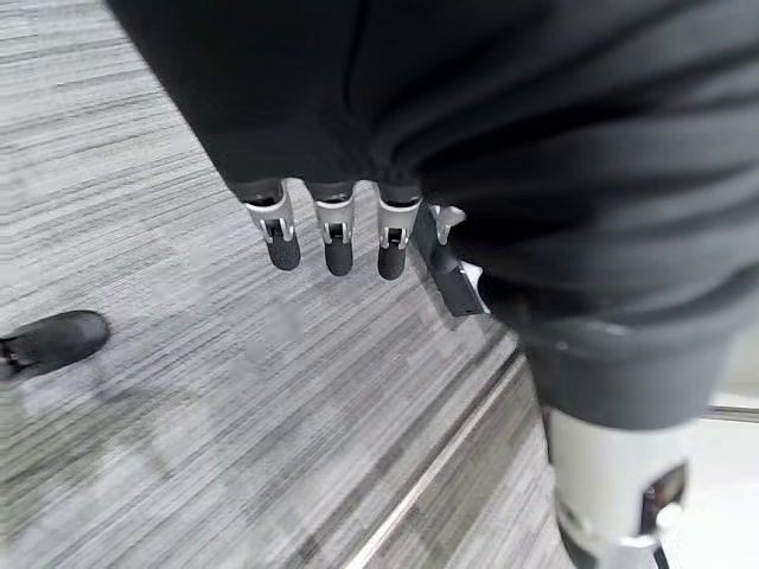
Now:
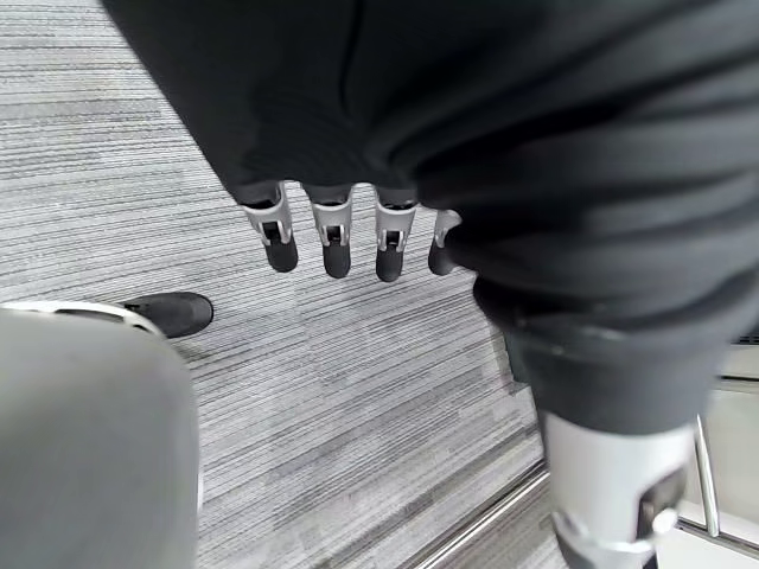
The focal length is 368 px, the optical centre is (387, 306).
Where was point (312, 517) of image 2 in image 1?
[285, 501]
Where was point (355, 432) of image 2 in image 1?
[307, 407]
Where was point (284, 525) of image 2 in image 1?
[257, 518]
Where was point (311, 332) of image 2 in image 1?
[231, 320]
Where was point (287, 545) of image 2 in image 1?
[266, 536]
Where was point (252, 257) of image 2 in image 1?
[136, 257]
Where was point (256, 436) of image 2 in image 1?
[200, 440]
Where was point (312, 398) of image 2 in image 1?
[251, 387]
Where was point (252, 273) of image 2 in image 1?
[142, 273]
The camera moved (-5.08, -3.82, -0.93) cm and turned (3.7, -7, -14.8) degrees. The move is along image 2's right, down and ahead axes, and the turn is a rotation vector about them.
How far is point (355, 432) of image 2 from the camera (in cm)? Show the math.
In image 1: (307, 407)
Lens distortion: small
Corrected for the turn = (307, 407) rotated by (-3.7, 7, 14.8) degrees = (326, 412)
Parallax in x = 326 − 355 = -29 px
Pixels from centre = 326 − 387 = -61 px
Depth = (focal length × move right − pixels from centre × move ahead) ÷ parallax = (368 × (-5.08) − (-61) × (-0.93)) ÷ (-29) = (-1869.44 − 56.73) ÷ (-29) = -1926.17 ÷ (-29) = 66.4 cm
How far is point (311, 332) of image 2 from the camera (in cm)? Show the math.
In image 1: (231, 320)
Lens distortion: small
Corrected for the turn = (231, 320) rotated by (-3.7, 7, 14.8) degrees = (280, 309)
Parallax in x = 280 − 311 = -31 px
Pixels from centre = 280 − 387 = -107 px
Depth = (focal length × move right − pixels from centre × move ahead) ÷ parallax = (368 × (-5.08) − (-107) × (-0.93)) ÷ (-31) = (-1869.44 − 99.51) ÷ (-31) = -1968.95 ÷ (-31) = 63.5 cm
